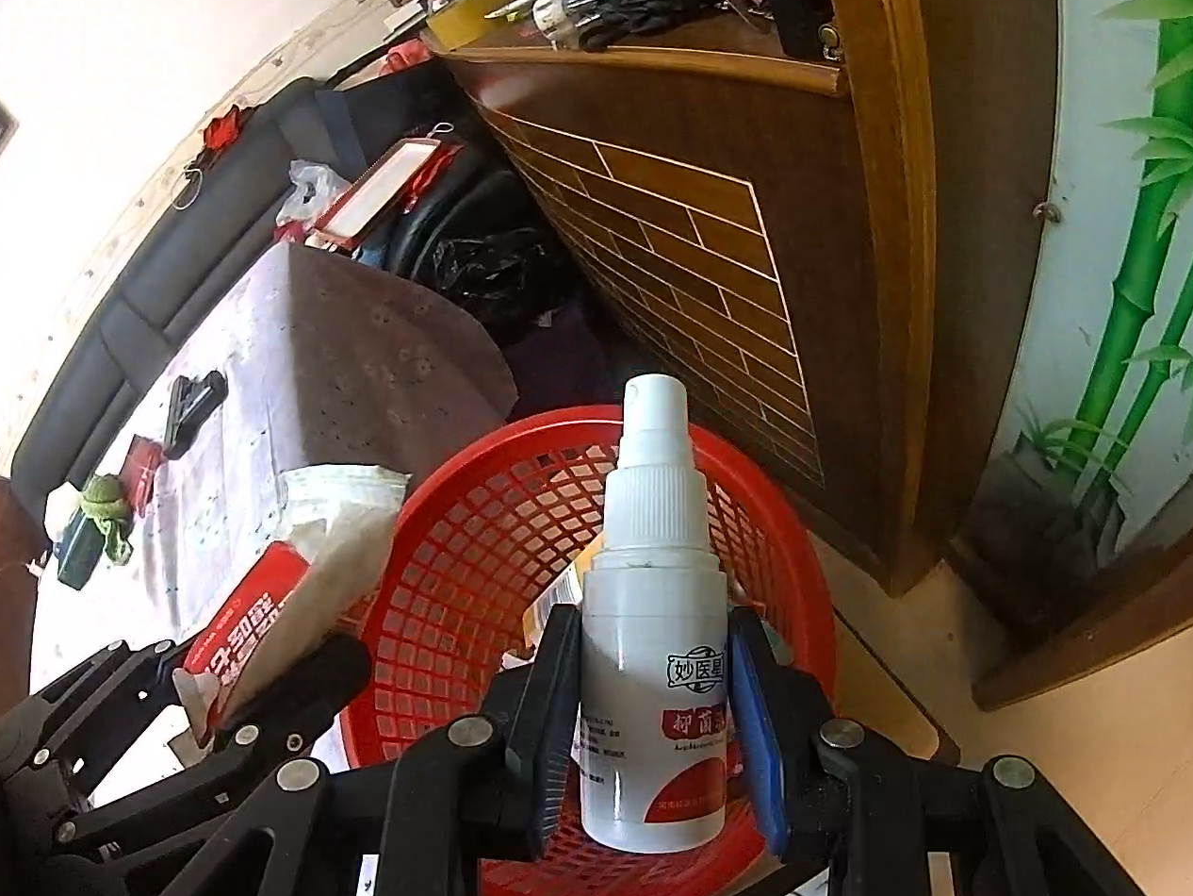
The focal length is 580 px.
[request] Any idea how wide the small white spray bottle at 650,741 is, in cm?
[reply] 2.6
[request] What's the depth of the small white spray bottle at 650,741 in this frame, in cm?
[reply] 9.5
